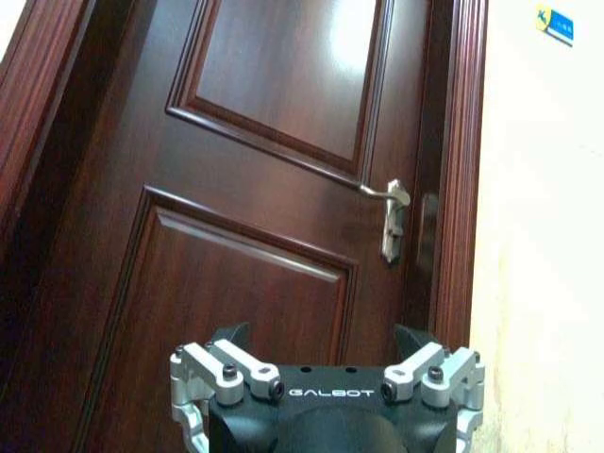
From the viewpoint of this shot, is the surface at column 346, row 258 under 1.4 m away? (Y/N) Y.
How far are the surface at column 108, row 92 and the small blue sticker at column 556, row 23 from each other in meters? 1.093
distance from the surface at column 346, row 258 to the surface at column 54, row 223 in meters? 0.549
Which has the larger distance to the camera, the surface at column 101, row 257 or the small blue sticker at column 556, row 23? small blue sticker at column 556, row 23
